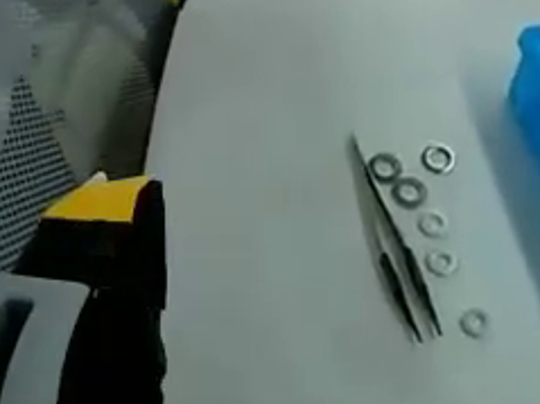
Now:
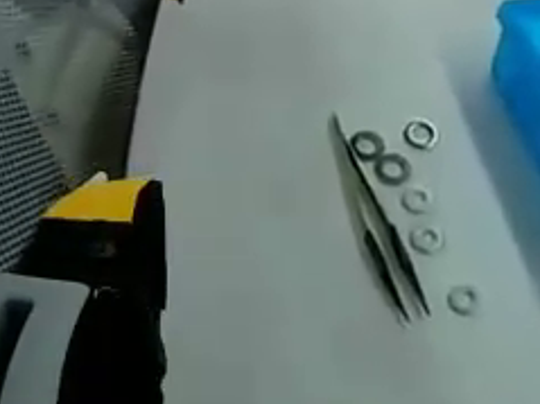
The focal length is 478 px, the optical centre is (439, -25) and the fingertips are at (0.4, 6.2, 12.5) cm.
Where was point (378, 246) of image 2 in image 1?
[393, 268]
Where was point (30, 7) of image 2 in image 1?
[44, 8]
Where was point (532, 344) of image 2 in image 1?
out of view
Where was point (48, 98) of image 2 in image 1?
[57, 97]
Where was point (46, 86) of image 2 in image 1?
[55, 86]
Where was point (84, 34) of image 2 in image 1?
[95, 34]
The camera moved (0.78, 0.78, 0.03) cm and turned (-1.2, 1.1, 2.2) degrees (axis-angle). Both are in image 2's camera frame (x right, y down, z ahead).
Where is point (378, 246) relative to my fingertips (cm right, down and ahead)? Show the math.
Same point in image 1: (393, 268)
Lens distortion: too large to triangulate
Estimated depth ≈ 19.6 cm
Right of the camera ≈ -2.8 cm
Down from the camera ≈ 12.7 cm
Offset = (right, down, depth) - fingertips = (-2.8, 12.7, 19.6) - (0.4, 6.2, 12.5) = (-3.2, 6.5, 7.1) cm
Between the fingers? no
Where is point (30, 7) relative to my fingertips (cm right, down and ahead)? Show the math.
Same point in image 1: (44, 8)
Lens distortion: too large to triangulate
Estimated depth ≈ 19.9 cm
Right of the camera ≈ -23.4 cm
Down from the camera ≈ 1.9 cm
Offset = (right, down, depth) - fingertips = (-23.4, 1.9, 19.9) - (0.4, 6.2, 12.5) = (-23.8, -4.3, 7.4) cm
Between the fingers? no
